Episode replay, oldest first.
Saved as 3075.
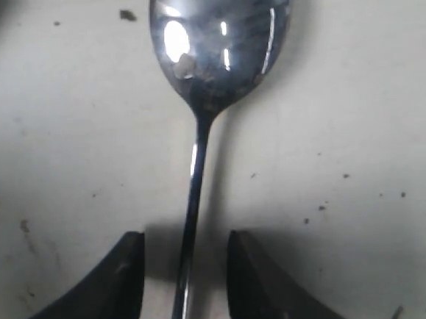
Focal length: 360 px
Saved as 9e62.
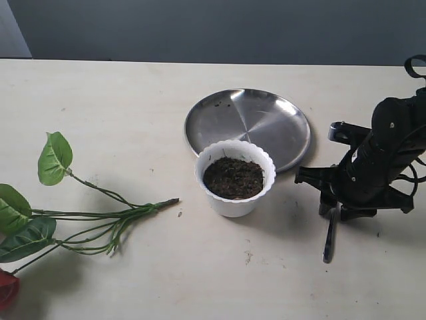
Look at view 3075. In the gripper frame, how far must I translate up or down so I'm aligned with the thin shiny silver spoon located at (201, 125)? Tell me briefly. Just 4.5 cm up.
